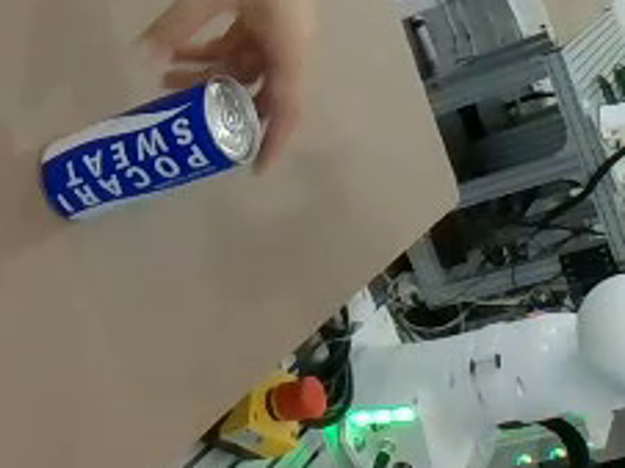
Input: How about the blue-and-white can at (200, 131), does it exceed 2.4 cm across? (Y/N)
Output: Y
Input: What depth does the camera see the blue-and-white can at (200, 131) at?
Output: 53.1 cm
